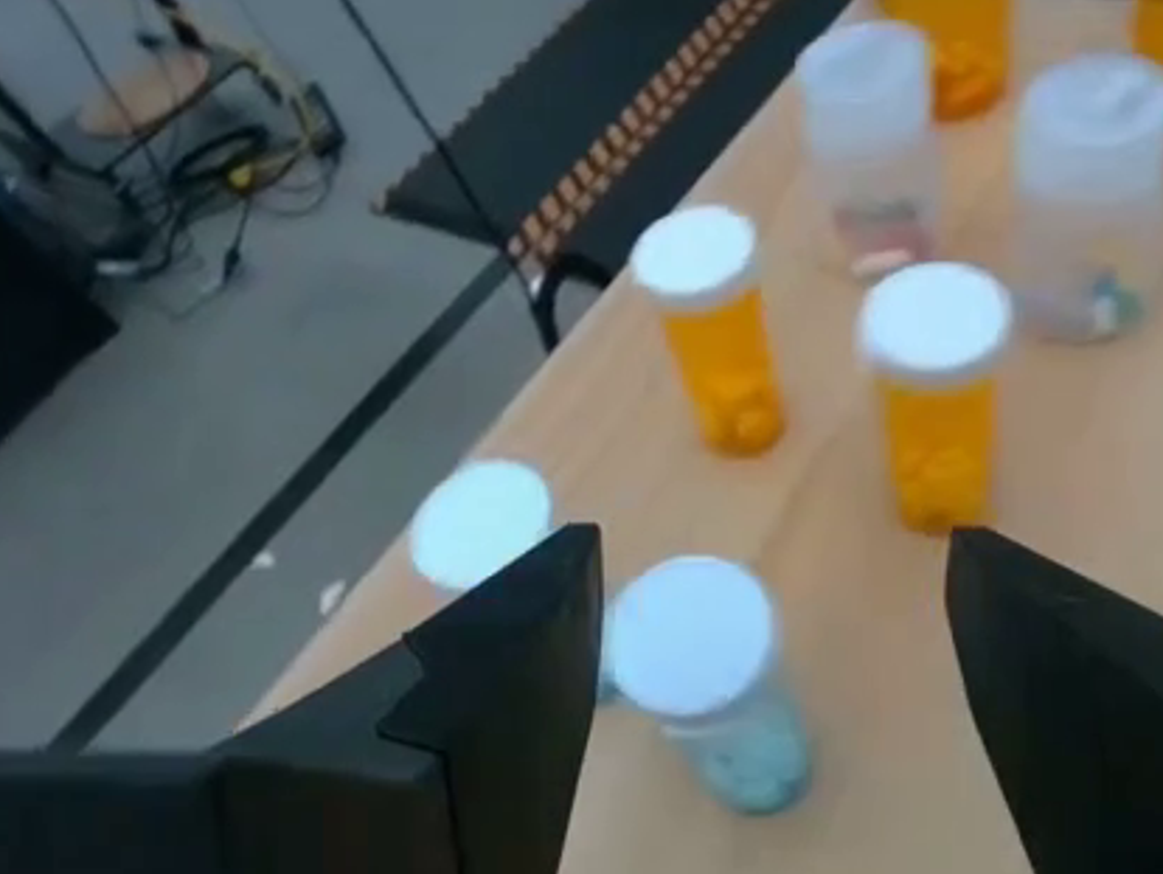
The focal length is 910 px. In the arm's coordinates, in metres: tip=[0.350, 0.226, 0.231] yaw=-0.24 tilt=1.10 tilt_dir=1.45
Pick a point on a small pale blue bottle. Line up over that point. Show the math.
Small pale blue bottle: at (703, 684)
Spot straight below the gripper: (846, 813)
Offset right in the picture ≈ -0.016 m
Offset up in the picture ≈ 0.001 m
Picture right, in the arm's axes = (cos(yaw), sin(yaw)) = (cos(-0.24), sin(-0.24)) = (0.971, -0.238)
Picture up, in the arm's axes = (-sin(yaw), cos(yaw)) = (0.238, 0.971)
Move = offset right · picture right + offset up · picture up = -0.016 · (0.971, -0.238) + 0.001 · (0.238, 0.971) = (-0.015, 0.005) m
Target = tip + move = (0.350, 0.226) + (-0.015, 0.005) = (0.335, 0.231) m
Distance to move = √((-0.015)² + 0.005²) = 0.016 m
Lined up before moving (within 0.02 m)? 0.016 < 0.02, so yes
